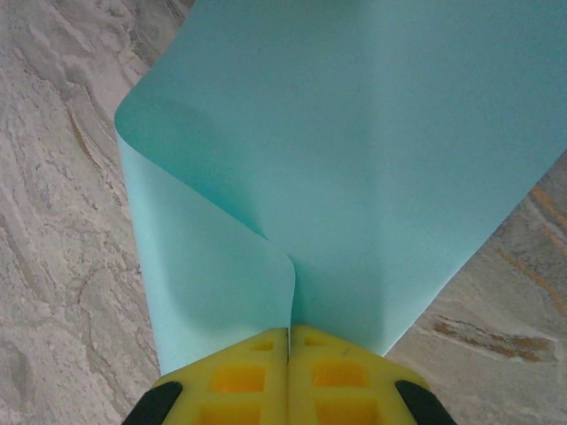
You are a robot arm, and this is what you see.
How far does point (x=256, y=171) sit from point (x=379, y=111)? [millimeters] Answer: Around 37mm.
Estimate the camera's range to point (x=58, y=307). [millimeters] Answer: Maybe 131mm.
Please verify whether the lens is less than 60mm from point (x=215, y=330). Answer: nope
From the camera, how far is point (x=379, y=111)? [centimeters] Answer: Approximately 8.5cm.
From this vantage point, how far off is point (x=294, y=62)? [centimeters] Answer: Approximately 9.3cm.
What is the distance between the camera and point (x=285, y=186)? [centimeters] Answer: The depth is 9.6cm.
